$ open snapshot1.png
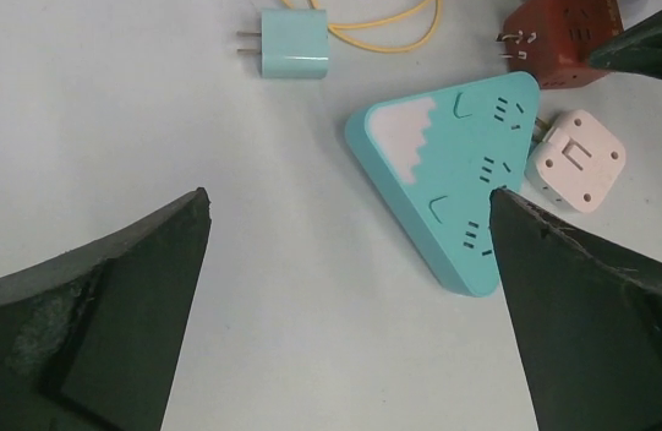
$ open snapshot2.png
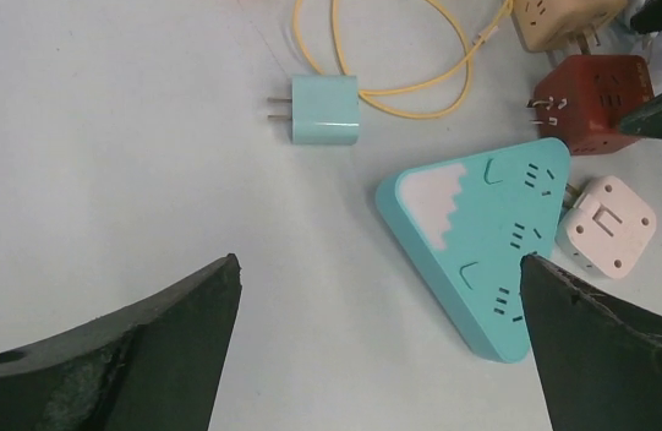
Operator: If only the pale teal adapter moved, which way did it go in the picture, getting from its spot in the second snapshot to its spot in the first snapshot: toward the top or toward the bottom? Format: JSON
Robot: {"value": "toward the top"}
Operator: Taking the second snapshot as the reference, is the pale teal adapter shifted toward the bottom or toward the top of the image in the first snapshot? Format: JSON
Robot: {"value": "toward the top"}
